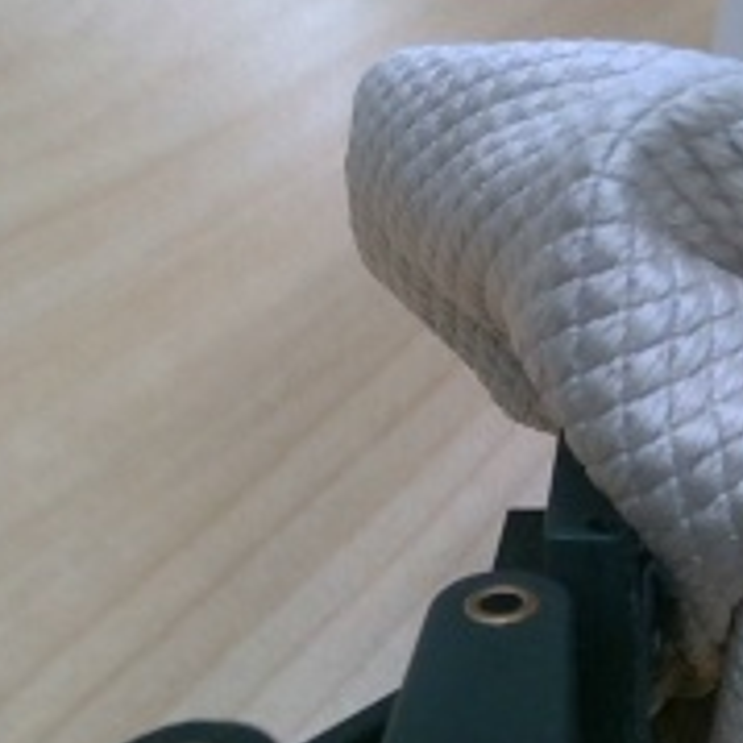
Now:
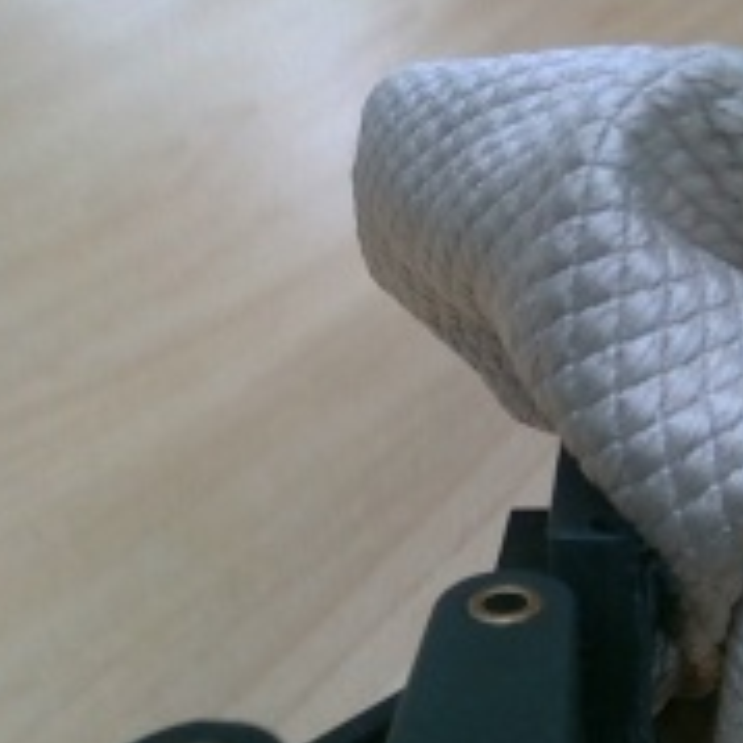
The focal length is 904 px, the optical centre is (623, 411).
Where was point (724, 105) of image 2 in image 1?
moved
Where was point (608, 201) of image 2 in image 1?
moved
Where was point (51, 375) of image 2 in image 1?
out of view
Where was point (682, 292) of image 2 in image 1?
moved
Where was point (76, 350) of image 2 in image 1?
out of view
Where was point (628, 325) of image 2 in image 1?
moved
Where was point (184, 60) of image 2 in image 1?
out of view
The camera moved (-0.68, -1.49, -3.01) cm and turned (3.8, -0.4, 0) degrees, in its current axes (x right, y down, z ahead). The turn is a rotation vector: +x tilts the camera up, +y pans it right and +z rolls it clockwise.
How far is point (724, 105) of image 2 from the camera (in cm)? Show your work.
In image 1: it moved, so can't triangulate
Estimated depth ≈ 6.9 cm
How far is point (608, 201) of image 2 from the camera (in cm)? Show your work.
In image 1: it moved, so can't triangulate
Estimated depth ≈ 6.8 cm
